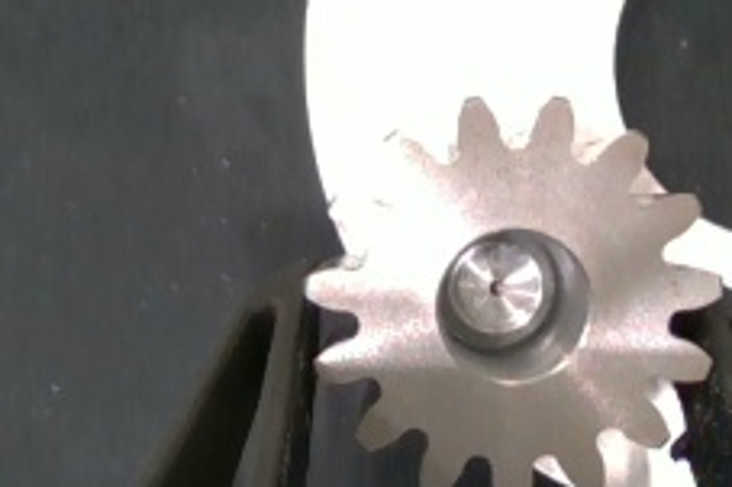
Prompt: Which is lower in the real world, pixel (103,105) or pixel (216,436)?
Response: pixel (103,105)

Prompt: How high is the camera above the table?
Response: ~15.7 cm

